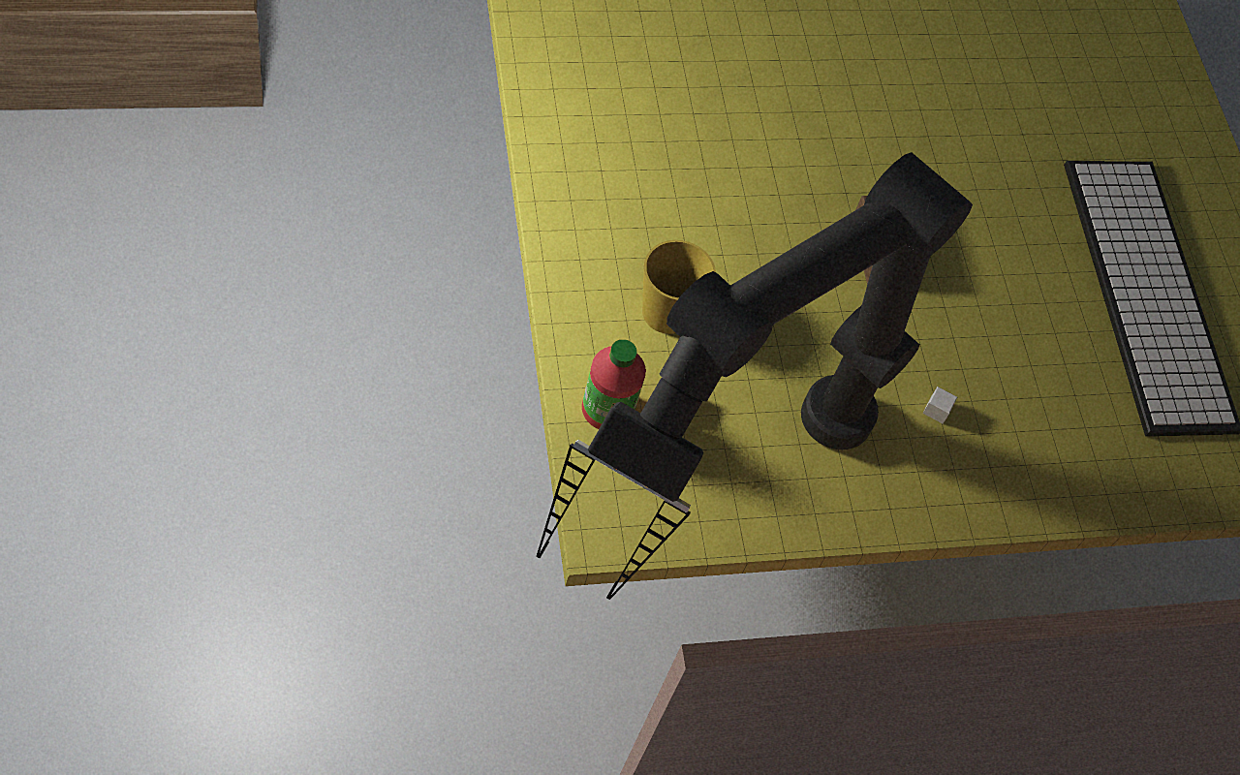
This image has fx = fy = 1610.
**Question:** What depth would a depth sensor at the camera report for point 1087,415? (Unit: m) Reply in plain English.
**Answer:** From the lens, point 1087,415 is about 2.06 meters away.

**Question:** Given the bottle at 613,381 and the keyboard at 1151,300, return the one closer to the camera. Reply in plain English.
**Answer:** In this photo, of the bottle at 613,381 and the keyboard at 1151,300, the one closer to the camera is the bottle.

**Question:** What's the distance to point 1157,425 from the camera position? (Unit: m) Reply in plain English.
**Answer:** Point 1157,425 appears at a camera distance of 2.05 meters.

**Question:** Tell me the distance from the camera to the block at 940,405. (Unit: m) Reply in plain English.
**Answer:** In this image, the depth of the block at 940,405 is roughly 2.00 meters.

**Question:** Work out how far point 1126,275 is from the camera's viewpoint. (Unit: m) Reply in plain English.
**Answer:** The camera is separated from point 1126,275 by 2.16 meters.

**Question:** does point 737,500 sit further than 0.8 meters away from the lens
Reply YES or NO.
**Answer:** YES.

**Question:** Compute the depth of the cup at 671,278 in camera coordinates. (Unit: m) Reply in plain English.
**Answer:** Along the camera's viewing axis, the cup at 671,278 is 2.03 meters out.

